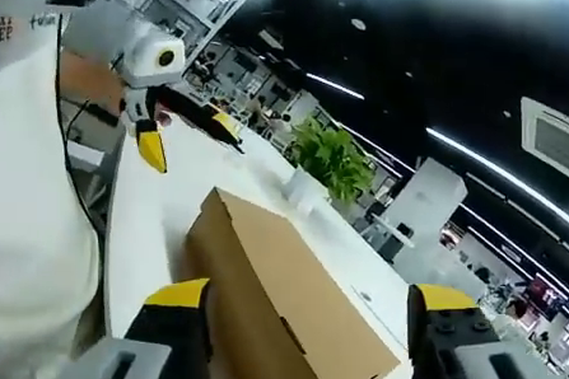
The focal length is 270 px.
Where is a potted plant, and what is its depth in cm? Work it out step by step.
Location: (334, 168)
Edges: (300, 125), (338, 200)
Span in the image = √((338 − 300)² + (200 − 125)²) = 84 px
Actual span ≈ 31.0 cm
Distance from the camera = focal length × actual span / span in the image = 270 × 31.0 / 84 = 99.6 cm
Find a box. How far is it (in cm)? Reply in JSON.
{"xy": [302, 351], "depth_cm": 17.1}
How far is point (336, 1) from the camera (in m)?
2.918
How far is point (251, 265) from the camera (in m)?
0.247
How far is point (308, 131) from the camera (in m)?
0.981
